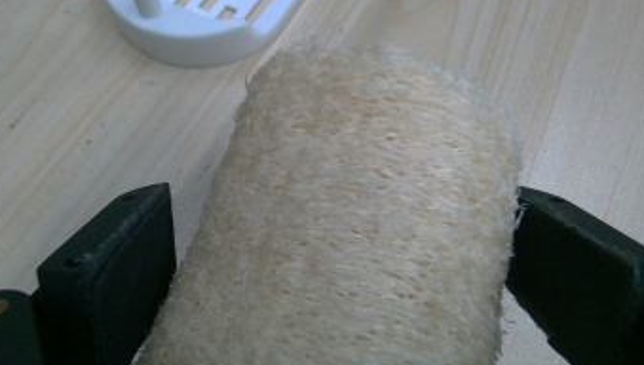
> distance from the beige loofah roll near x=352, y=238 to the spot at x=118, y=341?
The beige loofah roll near x=352, y=238 and the spot at x=118, y=341 sit about 4.3 centimetres from each other.
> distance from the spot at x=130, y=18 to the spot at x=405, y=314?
The spot at x=130, y=18 and the spot at x=405, y=314 sit about 12.4 centimetres from each other.
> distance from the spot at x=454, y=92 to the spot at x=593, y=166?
The spot at x=454, y=92 and the spot at x=593, y=166 sit about 9.2 centimetres from each other.
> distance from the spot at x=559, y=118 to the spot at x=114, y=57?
The spot at x=559, y=118 and the spot at x=114, y=57 sit about 15.6 centimetres from each other.
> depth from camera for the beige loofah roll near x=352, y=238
From the lens, the beige loofah roll near x=352, y=238 is about 6.2 centimetres away.
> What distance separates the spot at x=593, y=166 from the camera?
The spot at x=593, y=166 sits 13.9 centimetres from the camera.
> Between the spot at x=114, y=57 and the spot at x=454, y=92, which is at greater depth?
Ranking the spot at x=114, y=57 and the spot at x=454, y=92 by depth, the farther comes out as the spot at x=114, y=57.
